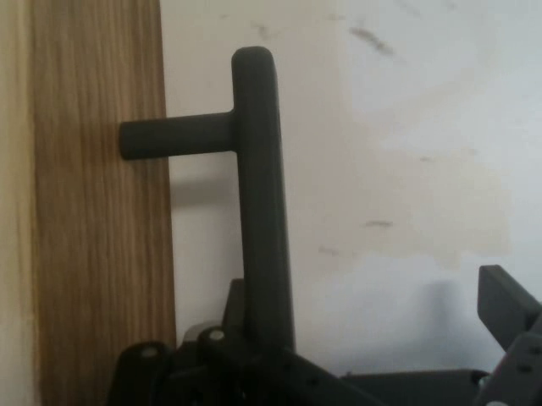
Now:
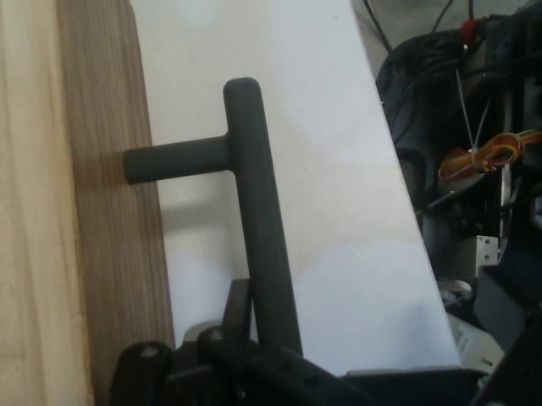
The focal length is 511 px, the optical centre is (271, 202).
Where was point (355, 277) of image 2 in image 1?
out of view
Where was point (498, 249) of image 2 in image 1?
out of view
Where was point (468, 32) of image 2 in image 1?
out of view
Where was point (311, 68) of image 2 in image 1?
out of view
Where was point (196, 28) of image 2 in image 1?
out of view
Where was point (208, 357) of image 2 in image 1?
on the gripper
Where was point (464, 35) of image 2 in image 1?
out of view
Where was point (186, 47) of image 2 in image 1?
out of view
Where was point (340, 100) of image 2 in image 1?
out of view
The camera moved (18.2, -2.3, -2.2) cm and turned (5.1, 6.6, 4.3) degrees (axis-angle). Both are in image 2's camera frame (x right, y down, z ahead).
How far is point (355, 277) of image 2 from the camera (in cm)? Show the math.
In image 1: out of view, so can't triangulate
Estimated depth ≈ 25.2 cm
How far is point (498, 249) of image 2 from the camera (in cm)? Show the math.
In image 1: out of view, so can't triangulate
Estimated depth ≈ 50.5 cm
